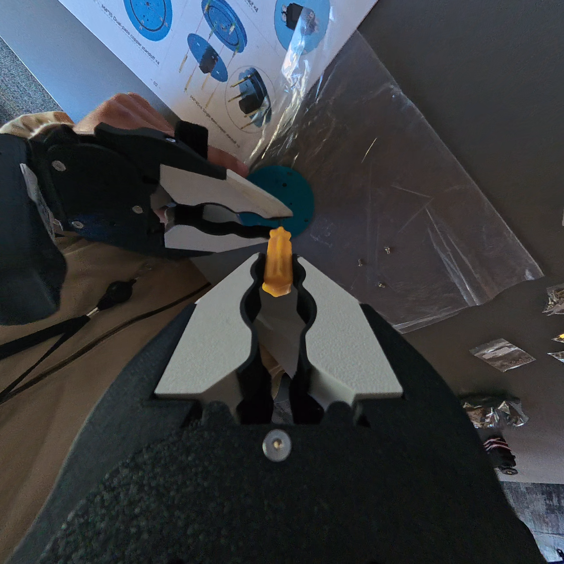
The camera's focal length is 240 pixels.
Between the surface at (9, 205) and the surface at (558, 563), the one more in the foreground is the surface at (9, 205).
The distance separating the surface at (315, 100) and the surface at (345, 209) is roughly ten centimetres.
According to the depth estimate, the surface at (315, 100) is twenty centimetres from the camera.
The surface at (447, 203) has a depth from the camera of twenty-two centimetres.
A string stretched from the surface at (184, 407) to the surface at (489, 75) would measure twenty-seven centimetres.
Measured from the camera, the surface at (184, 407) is six centimetres away.
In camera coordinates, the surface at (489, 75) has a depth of seventeen centimetres.
